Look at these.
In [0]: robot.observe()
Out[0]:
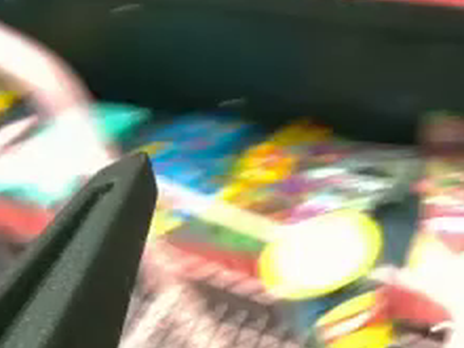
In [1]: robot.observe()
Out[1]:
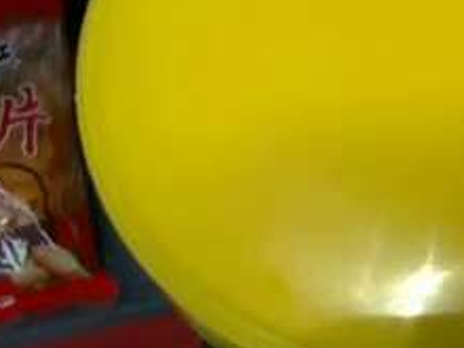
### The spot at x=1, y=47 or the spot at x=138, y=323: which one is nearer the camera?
The spot at x=1, y=47 and the spot at x=138, y=323 differ in depth, and the closer of them is the spot at x=138, y=323.

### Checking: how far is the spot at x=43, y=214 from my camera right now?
The image puts the spot at x=43, y=214 at a depth of 460 mm.

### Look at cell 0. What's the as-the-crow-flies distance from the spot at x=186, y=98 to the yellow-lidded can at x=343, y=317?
In the real scene, the spot at x=186, y=98 and the yellow-lidded can at x=343, y=317 are separated by 731 mm, point to point.

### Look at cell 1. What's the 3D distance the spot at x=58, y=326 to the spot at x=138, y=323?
The distance of the spot at x=58, y=326 from the spot at x=138, y=323 is about 52 mm.

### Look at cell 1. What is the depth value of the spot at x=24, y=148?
Measured from the camera, the spot at x=24, y=148 is 477 mm away.

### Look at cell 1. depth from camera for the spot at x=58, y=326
The spot at x=58, y=326 sits 444 mm from the camera.

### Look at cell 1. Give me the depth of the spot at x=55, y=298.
The camera sees the spot at x=55, y=298 at a depth of 450 mm.

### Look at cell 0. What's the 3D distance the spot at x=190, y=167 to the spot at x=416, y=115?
The vector from the spot at x=190, y=167 to the spot at x=416, y=115 has a length of 326 mm.

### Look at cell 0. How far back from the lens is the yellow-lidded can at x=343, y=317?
Seen from the camera, the yellow-lidded can at x=343, y=317 lies at a depth of 452 mm.

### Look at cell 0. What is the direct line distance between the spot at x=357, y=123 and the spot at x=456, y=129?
The distance separating the spot at x=357, y=123 and the spot at x=456, y=129 is roughly 151 mm.

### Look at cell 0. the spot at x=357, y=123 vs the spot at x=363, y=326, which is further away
Ranking the spot at x=357, y=123 and the spot at x=363, y=326 by depth, the farther comes out as the spot at x=357, y=123.

